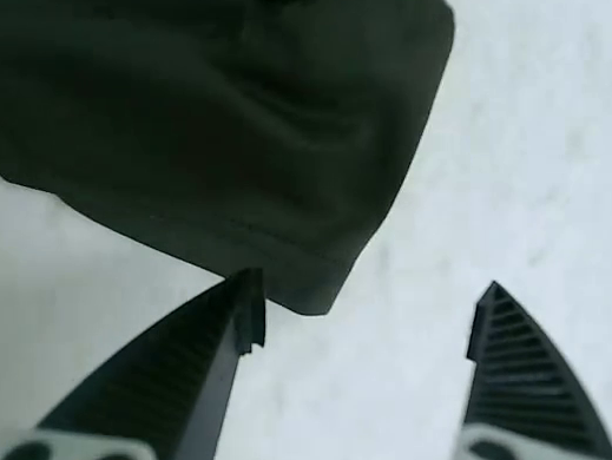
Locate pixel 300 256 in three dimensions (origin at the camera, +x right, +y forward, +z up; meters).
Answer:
(-0.002, 0.159, -0.008)

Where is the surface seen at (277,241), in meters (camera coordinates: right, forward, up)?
(-0.008, 0.157, -0.003)

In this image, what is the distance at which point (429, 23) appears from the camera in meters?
0.146

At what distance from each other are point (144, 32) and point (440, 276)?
11.0 cm

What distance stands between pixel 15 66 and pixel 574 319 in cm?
17.8

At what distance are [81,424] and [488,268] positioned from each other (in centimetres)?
12.2

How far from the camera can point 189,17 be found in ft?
0.464

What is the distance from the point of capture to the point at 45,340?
6.40 inches

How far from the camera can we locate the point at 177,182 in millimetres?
151

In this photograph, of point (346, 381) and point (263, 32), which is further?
point (346, 381)

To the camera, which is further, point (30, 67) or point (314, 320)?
point (314, 320)

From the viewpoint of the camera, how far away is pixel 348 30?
0.142 metres

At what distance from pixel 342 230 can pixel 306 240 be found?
0.44 inches

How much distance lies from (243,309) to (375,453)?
0.084m

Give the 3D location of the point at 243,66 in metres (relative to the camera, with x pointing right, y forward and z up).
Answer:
(-0.017, 0.144, 0.045)

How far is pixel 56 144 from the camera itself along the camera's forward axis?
0.148m

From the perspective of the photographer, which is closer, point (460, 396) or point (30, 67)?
point (30, 67)

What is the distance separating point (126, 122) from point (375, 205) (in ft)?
0.246

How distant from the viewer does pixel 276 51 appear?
143 millimetres

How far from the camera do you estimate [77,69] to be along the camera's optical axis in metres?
0.142

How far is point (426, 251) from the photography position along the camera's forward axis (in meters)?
0.161
